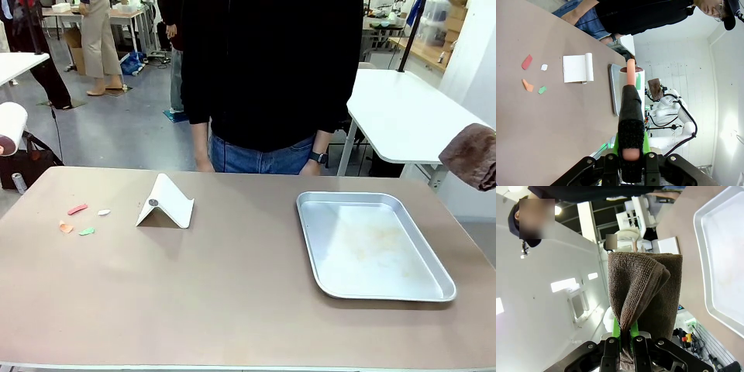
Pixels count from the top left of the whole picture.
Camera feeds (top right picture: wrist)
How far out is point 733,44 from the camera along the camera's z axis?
79.27 inches

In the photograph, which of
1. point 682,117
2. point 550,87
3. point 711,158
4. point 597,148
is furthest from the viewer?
point 711,158

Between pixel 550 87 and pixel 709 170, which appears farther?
pixel 709 170

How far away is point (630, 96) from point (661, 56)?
3914 millimetres

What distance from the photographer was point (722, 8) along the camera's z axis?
1.638ft

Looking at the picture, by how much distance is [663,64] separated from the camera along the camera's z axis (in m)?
3.687

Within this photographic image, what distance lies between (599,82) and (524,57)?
0.480 meters

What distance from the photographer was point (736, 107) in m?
2.254

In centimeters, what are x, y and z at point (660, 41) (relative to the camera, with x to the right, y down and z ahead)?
(106.2, -167.5, 362.0)

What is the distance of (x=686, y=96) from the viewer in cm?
350.6

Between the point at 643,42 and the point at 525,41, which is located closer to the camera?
the point at 525,41

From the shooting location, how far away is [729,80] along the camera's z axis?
96.26 inches

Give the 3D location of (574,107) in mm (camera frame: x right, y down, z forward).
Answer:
(-194, 29, 543)

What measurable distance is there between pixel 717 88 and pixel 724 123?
92.0 centimetres

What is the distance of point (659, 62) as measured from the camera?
372.2 cm

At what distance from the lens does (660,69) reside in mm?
3730

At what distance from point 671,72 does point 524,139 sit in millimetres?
3785

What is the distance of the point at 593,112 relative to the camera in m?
0.683

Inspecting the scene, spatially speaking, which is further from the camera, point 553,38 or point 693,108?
point 693,108

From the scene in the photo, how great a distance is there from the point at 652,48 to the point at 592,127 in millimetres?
3630

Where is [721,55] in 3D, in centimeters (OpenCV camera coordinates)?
(231.8, -105.7, 260.1)

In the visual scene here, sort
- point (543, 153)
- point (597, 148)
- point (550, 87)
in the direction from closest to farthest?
point (543, 153), point (550, 87), point (597, 148)

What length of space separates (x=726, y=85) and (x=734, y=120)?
0.846m
